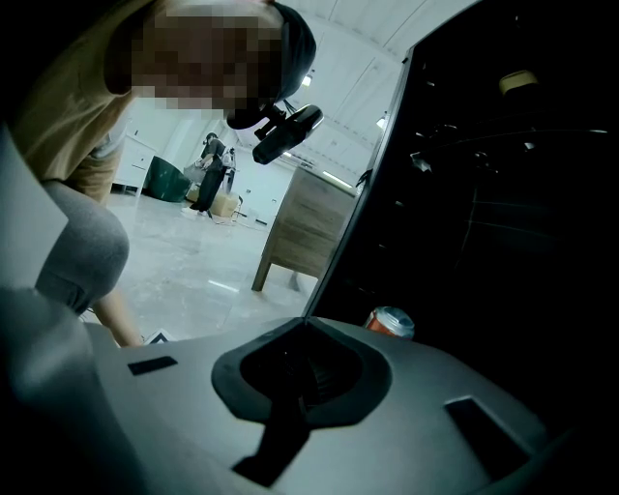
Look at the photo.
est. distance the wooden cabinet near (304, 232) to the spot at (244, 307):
54.2 cm.
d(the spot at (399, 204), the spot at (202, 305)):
80.2 cm.
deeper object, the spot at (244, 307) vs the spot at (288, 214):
The spot at (288, 214).
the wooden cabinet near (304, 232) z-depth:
86.9 cm.
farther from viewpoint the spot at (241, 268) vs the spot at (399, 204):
The spot at (241, 268).
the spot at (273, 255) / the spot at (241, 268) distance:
48.8 cm.
